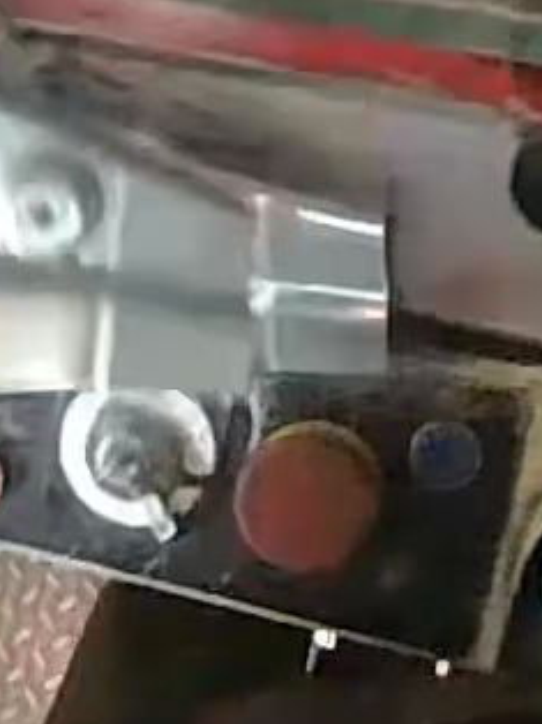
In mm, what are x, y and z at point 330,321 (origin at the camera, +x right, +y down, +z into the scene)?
(24, -16, 528)

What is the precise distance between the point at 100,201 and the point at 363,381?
0.156 m

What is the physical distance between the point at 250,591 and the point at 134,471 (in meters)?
0.077

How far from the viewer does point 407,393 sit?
539 mm

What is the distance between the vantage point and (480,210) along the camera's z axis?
1.763 feet

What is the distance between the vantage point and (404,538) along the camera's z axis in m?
0.568

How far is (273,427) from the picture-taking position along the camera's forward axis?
56.3 cm

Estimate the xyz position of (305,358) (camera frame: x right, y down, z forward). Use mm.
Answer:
(14, -1, 535)

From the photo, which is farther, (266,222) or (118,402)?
(118,402)

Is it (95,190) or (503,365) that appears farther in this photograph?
(503,365)

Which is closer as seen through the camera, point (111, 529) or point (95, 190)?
point (95, 190)

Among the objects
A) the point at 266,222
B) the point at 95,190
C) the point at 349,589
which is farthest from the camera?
the point at 349,589

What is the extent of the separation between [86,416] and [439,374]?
0.152 m

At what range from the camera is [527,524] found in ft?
1.783

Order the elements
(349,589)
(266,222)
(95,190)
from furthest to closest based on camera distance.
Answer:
(349,589) → (266,222) → (95,190)

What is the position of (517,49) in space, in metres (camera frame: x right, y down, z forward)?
(0.085, -0.107, 0.457)

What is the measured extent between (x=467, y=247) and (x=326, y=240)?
62mm

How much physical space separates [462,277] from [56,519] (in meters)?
0.210

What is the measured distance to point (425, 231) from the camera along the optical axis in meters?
0.539

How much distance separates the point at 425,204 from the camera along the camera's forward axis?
538 millimetres

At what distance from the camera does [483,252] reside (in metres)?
0.538

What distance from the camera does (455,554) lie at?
0.562 m
